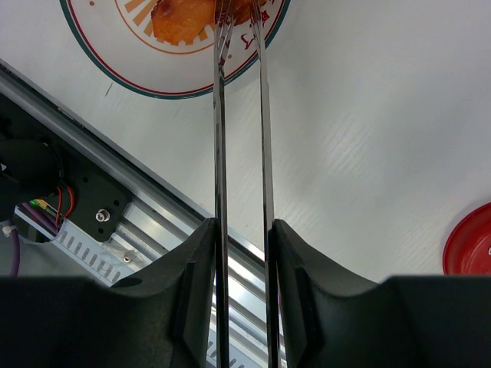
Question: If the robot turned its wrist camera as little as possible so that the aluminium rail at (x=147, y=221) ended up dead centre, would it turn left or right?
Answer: Left

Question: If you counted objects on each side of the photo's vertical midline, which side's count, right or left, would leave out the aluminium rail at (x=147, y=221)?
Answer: Right

